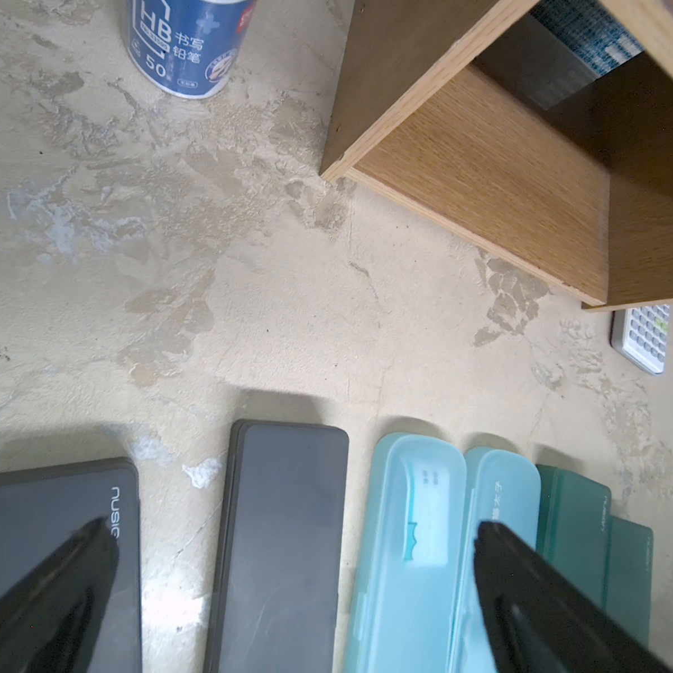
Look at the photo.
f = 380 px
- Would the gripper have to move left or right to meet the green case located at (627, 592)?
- right
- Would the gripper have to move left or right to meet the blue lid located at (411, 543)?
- right
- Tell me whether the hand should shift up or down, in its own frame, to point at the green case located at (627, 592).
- down
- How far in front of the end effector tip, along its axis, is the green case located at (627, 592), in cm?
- approximately 13.2 centimetres
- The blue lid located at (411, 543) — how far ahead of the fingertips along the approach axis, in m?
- approximately 0.100 metres
